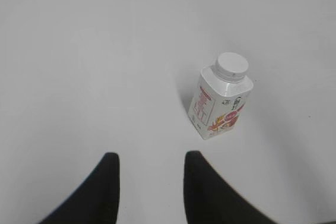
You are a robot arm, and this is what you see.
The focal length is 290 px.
**Question:** how far sideways is the cap at (233, 65) from the tool tip
[inches] Answer in JSON. Count right as positive.
**Answer:** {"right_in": 4.0}

